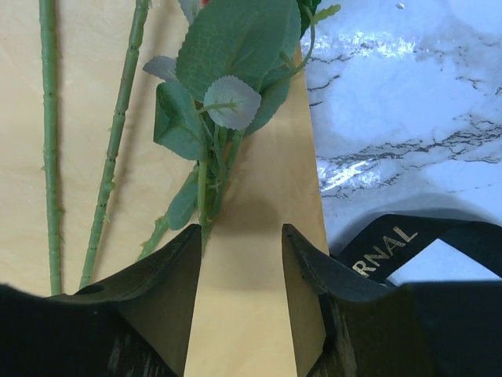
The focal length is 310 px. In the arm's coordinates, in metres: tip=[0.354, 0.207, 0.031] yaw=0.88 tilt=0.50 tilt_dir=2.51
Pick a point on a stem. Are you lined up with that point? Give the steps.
Stem: pixel (108, 161)
Spot straight below the gripper: (242, 219)
Gap right in the picture ≈ -0.064 m
Gap up in the picture ≈ 0.032 m
Picture right, in the arm's axes = (cos(yaw), sin(yaw)) = (cos(0.88), sin(0.88)) = (0.637, 0.771)
Picture up, in the arm's axes = (-sin(yaw), cos(yaw)) = (-0.771, 0.637)
Move = gap right × picture right + gap up × picture up = -0.064 × (0.637, 0.771) + 0.032 × (-0.771, 0.637) = (-0.065, -0.029) m
Target = tip + move = (0.354, 0.207) + (-0.065, -0.029) = (0.289, 0.178) m
Length of the move = √((-0.065)² + (-0.029)²) = 0.071 m
Lined up (within 0.02 m)? 0.071 ≥ 0.02, so no
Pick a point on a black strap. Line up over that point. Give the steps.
Black strap: pixel (393, 239)
Spot straight below the gripper: (242, 219)
Gap right in the picture ≈ 0.074 m
Gap up in the picture ≈ -0.005 m
Picture right, in the arm's axes = (cos(yaw), sin(yaw)) = (cos(0.88), sin(0.88)) = (0.637, 0.771)
Picture up, in the arm's axes = (-sin(yaw), cos(yaw)) = (-0.771, 0.637)
Move = gap right × picture right + gap up × picture up = 0.074 × (0.637, 0.771) + (-0.005) × (-0.771, 0.637) = (0.051, 0.054) m
Target = tip + move = (0.354, 0.207) + (0.051, 0.054) = (0.405, 0.261) m
Length of the move = √(0.051² + 0.054²) = 0.074 m
Lined up to begin with (within 0.02 m)? 0.074 ≥ 0.02, so no
